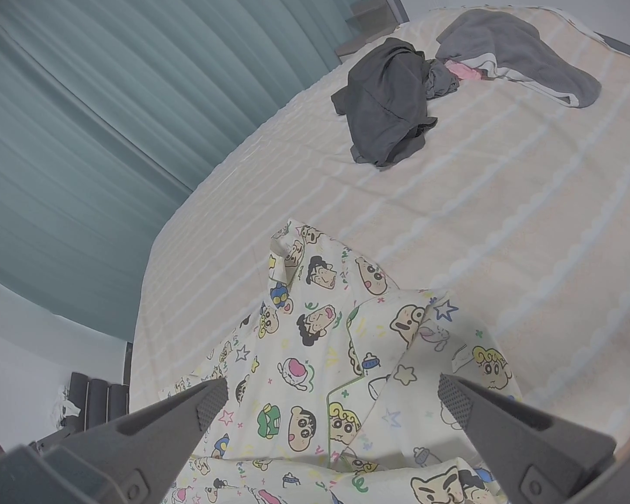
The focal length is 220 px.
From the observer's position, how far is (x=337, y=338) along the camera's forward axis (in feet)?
0.828

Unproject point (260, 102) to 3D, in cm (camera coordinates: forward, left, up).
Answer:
(121.8, 33.7, 90.6)

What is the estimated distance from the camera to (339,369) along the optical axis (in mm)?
234

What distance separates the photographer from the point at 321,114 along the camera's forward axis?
2.251ft

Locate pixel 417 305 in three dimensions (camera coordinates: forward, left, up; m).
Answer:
(0.207, -0.102, -0.052)

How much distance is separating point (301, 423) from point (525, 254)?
0.324 m

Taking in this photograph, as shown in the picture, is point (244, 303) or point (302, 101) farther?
point (302, 101)

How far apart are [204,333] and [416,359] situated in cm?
41.6

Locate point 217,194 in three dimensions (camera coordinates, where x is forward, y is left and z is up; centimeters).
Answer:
(85.6, 39.1, 23.2)

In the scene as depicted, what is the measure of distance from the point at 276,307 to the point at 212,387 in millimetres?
259

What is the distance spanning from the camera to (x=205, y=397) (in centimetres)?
7.2

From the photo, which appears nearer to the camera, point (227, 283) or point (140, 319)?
point (227, 283)

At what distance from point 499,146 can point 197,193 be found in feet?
3.968

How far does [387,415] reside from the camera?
0.182 meters

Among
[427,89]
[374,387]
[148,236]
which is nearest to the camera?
[374,387]

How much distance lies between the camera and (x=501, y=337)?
166 mm

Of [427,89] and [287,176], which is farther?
[287,176]

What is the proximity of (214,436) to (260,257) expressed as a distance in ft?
1.102

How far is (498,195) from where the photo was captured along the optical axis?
23.5cm

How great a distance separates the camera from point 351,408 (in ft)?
0.665

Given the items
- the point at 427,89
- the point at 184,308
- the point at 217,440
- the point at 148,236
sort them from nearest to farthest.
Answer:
1. the point at 217,440
2. the point at 427,89
3. the point at 184,308
4. the point at 148,236

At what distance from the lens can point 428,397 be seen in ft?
0.578

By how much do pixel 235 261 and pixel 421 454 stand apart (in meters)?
0.481
